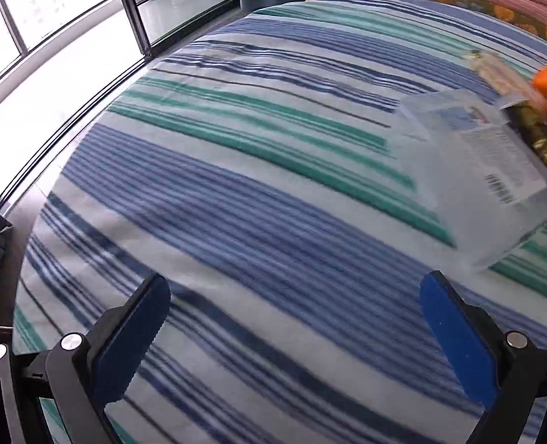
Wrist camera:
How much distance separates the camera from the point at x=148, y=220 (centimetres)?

Its depth is about 16 centimetres.

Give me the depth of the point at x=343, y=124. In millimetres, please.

177 millimetres from the camera.

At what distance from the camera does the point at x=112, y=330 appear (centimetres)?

I'd say 8 centimetres.

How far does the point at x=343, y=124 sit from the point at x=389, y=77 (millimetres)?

I'd say 69 millimetres.

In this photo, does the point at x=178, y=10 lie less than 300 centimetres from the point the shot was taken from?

Yes

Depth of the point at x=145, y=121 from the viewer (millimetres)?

I'd say 204 millimetres.

